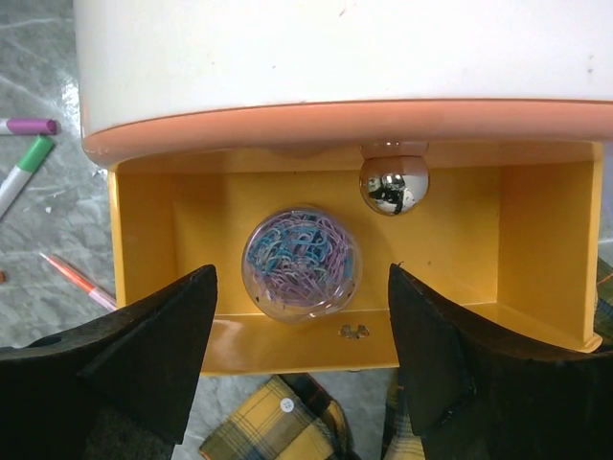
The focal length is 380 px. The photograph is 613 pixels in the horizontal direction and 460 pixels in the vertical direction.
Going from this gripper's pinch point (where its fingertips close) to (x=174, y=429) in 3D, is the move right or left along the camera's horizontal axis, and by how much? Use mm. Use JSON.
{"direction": "left", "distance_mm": 34}

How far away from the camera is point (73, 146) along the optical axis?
0.31 meters

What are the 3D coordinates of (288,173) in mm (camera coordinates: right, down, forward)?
(-16, -33, 233)

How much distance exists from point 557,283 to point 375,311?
10.4cm

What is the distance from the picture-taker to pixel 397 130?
0.08m

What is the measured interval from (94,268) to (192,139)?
11.45 inches

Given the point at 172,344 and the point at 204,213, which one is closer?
the point at 172,344

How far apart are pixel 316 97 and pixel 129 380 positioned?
7.2 centimetres

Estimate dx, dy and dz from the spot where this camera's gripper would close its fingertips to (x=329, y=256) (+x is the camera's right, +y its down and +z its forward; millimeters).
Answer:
(14, -4, 48)

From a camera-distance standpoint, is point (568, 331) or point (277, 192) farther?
point (277, 192)

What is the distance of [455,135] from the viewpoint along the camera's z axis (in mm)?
85

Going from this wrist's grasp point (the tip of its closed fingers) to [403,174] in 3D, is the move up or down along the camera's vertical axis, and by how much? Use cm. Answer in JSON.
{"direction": "up", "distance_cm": 3.5}

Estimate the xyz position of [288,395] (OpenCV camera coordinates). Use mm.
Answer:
(-23, 152, 341)

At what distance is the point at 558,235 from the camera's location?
193 millimetres

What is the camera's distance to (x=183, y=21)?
80 millimetres

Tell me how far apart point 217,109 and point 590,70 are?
0.267 feet

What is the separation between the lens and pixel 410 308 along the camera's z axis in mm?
112

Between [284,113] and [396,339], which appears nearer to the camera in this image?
[284,113]

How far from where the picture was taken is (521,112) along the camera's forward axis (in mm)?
80

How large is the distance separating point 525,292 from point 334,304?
0.382ft

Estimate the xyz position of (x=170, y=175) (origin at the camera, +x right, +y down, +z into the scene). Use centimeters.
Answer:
(-8.4, -3.1, 22.0)

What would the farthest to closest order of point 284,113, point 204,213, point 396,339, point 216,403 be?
point 216,403 > point 204,213 > point 396,339 > point 284,113

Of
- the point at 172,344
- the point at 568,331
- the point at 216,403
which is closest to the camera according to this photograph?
the point at 172,344

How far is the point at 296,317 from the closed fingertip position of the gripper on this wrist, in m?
0.06

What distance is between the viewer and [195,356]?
0.402 feet

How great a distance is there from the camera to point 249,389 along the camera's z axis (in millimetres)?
347

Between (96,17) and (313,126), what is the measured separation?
6.1 cm
